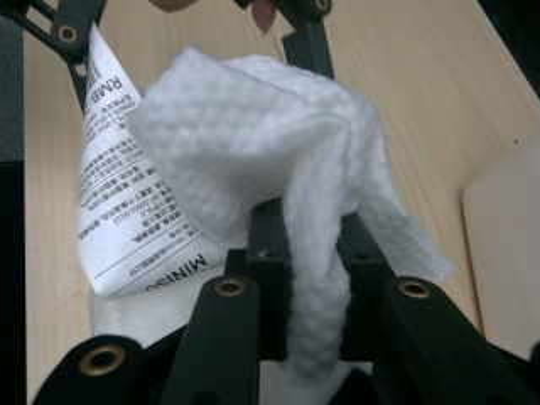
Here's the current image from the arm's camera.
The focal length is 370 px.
depth of the printed paper label at (127,194) (centimetres) = 9.6
camera depth of the white textured cloth at (269,144) (centimetres) = 8.5
which farther the spot at pixel (235,299) or the spot at pixel (437,22) = spot at pixel (437,22)
lens-to-spot at pixel (407,176) distance (centimetres) = 38.9
